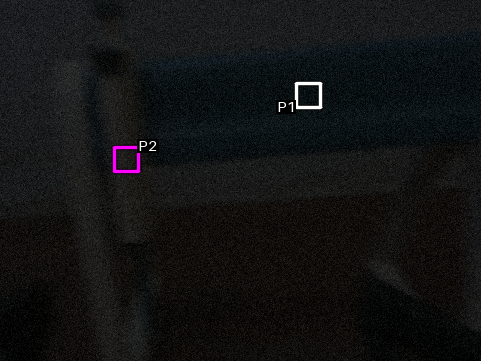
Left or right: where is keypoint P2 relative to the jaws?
Left.
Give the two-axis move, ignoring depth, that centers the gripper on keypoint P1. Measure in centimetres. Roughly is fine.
Right by 7 cm, then up by 2 cm.
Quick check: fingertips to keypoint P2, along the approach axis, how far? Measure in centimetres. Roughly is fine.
Approx. 12 cm.
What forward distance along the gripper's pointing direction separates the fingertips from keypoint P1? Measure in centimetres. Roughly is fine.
Approx. 15 cm.
